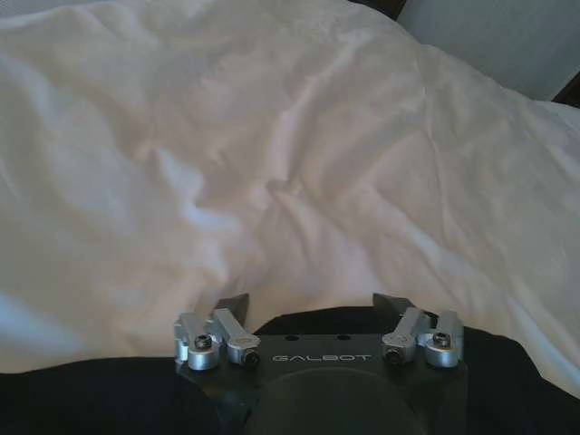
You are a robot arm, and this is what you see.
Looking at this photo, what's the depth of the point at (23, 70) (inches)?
The point at (23, 70) is at a depth of 10.0 in.
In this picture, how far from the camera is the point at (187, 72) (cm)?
The point at (187, 72) has a depth from the camera of 39.1 cm.
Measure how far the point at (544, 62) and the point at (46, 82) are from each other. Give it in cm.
Straight-line distance, the point at (544, 62) to the point at (46, 82): 360.3 cm.
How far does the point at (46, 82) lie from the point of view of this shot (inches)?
The point at (46, 82) lies at roughly 10.3 in from the camera.
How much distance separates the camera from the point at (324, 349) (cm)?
From the lens, the point at (324, 349) is about 13.9 cm away.
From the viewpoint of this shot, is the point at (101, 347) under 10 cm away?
no
